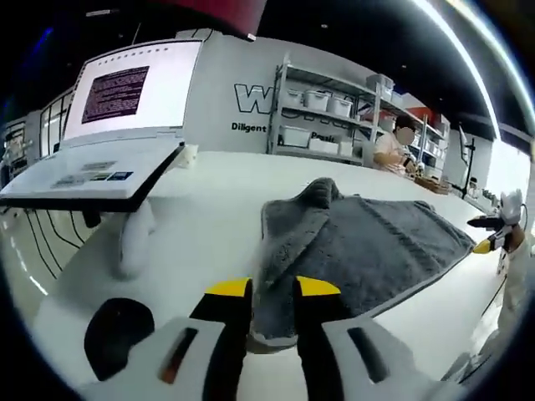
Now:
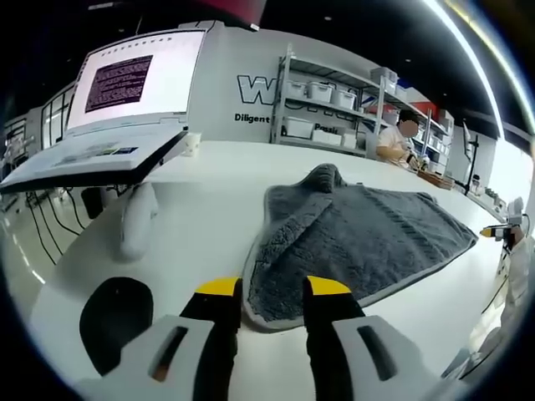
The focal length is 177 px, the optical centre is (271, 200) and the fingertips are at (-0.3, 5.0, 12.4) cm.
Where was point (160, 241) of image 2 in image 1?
[158, 258]
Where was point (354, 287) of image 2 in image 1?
[350, 302]
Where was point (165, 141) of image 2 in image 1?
[161, 161]
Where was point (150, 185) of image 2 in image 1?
[147, 201]
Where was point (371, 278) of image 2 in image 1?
[368, 294]
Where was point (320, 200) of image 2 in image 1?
[318, 217]
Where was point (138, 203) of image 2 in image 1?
[135, 220]
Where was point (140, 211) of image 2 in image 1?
[137, 229]
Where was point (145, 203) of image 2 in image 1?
[142, 220]
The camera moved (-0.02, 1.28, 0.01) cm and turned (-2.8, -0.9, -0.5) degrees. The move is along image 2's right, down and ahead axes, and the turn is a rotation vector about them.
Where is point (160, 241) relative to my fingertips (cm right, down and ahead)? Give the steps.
In image 1: (158, 258)
Lens distortion: too large to triangulate
Depth by eye ≈ 18.4 cm
Right of the camera ≈ -13.6 cm
Down from the camera ≈ 5.1 cm
Offset = (right, down, depth) - fingertips = (-13.6, 5.1, 18.4) - (-0.3, 5.0, 12.4) = (-13.3, 0.1, 6.0) cm
Between the fingers? no
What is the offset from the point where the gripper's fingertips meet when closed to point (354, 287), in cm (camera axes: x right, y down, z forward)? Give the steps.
In image 1: (350, 302)
Lens distortion: too large to triangulate
Depth by eye ≈ 15.1 cm
Right of the camera ≈ 8.5 cm
Down from the camera ≈ 9.0 cm
Offset = (right, down, depth) - fingertips = (8.5, 9.0, 15.1) - (-0.3, 5.0, 12.4) = (8.8, 4.0, 2.7) cm
Between the fingers? no
